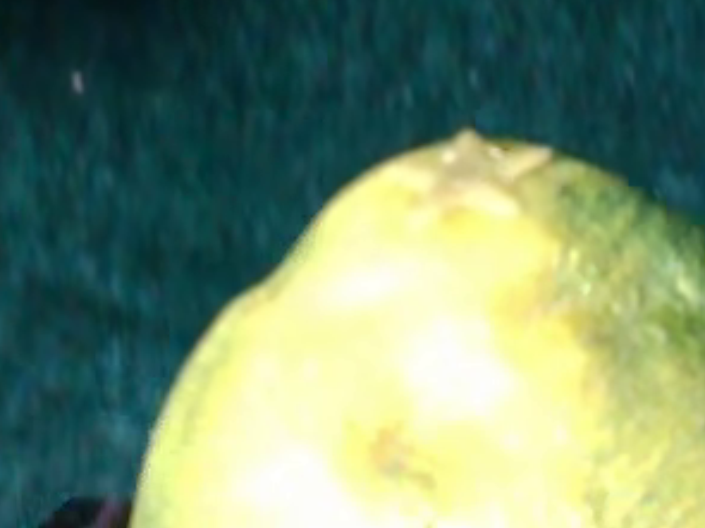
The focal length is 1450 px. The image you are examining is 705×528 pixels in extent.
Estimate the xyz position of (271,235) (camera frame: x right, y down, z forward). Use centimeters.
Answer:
(-1.3, -0.4, 22.7)

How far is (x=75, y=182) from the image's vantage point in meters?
0.231

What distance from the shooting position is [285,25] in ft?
0.713

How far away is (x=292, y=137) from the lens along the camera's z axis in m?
0.222

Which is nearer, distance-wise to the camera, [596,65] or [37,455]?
[596,65]

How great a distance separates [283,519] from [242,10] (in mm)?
140

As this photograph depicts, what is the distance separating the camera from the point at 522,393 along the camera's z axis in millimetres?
86

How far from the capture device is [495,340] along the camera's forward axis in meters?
0.088

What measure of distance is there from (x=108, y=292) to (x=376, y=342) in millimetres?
149

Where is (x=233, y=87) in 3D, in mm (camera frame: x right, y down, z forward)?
(-18, -27, 221)

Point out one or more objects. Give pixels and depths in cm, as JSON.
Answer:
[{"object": "fruit", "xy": [536, 512], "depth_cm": 8.4}]

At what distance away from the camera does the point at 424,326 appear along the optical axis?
0.090 m

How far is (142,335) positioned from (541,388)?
0.511 ft

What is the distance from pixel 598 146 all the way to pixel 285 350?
0.410ft

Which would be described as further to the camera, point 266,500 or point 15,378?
point 15,378

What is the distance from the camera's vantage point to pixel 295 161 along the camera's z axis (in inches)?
8.76

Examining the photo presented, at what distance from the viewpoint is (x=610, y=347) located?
0.289 ft
